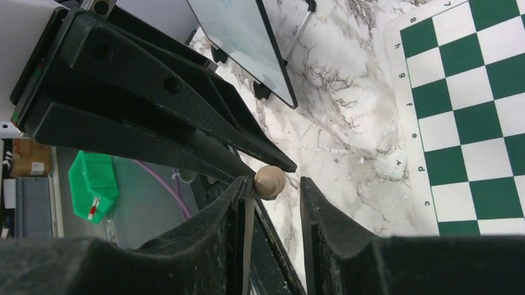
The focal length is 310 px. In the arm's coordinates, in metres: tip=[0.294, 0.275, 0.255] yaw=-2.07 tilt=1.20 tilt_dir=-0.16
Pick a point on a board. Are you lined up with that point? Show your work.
Board: pixel (488, 47)
Going straight down, the gripper lands at: (428, 193)
Offset right in the picture ≈ 0.073 m
Offset up in the picture ≈ 0.140 m
Picture right, in the arm's axes = (cos(yaw), sin(yaw)) = (cos(-2.07), sin(-2.07)) = (-0.479, -0.878)
Picture up, in the arm's axes = (-sin(yaw), cos(yaw)) = (0.878, -0.479)
Move = offset right · picture right + offset up · picture up = 0.073 · (-0.479, -0.878) + 0.140 · (0.878, -0.479) = (0.088, -0.131) m
Target = tip + move = (0.294, 0.275) + (0.088, -0.131) = (0.382, 0.144) m
Distance to move = √(0.088² + (-0.131)²) = 0.158 m
Lined up (within 0.02 m)? 0.158 ≥ 0.02, so no
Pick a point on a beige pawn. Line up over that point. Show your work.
Beige pawn: pixel (269, 177)
Going straight down, the gripper lands at: (428, 193)
Offset right in the picture ≈ -0.012 m
Offset up in the picture ≈ 0.003 m
Picture right, in the arm's axes = (cos(yaw), sin(yaw)) = (cos(-2.07), sin(-2.07)) = (-0.479, -0.878)
Picture up, in the arm's axes = (-sin(yaw), cos(yaw)) = (0.878, -0.479)
Move = offset right · picture right + offset up · picture up = -0.012 · (-0.479, -0.878) + 0.003 · (0.878, -0.479) = (0.008, 0.009) m
Target = tip + move = (0.294, 0.275) + (0.008, 0.009) = (0.302, 0.284) m
Distance to move = √(0.008² + 0.009²) = 0.012 m
Lined up before the move (within 0.02 m)? 0.012 < 0.02, so yes
